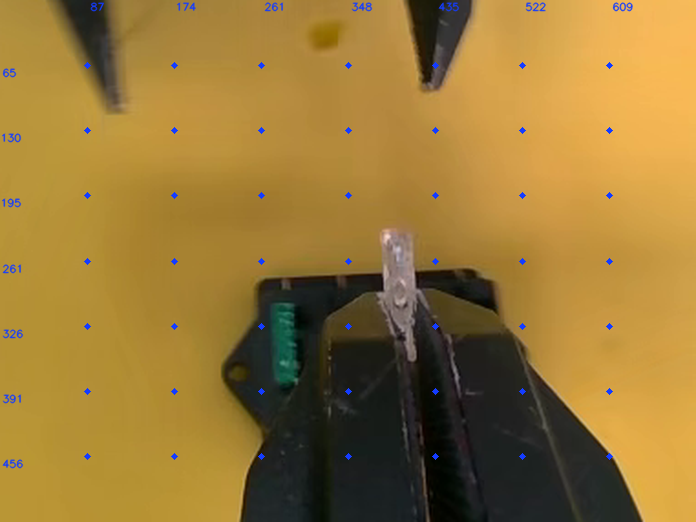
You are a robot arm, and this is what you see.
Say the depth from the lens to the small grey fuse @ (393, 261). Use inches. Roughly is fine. Around 4 in.
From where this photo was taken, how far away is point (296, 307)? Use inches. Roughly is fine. About 7 in.
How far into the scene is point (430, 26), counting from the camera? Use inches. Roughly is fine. Roughly 6 in from the viewpoint.
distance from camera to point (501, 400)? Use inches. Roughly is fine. Around 3 in.
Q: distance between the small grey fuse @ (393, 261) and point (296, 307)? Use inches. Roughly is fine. 4 in or so.
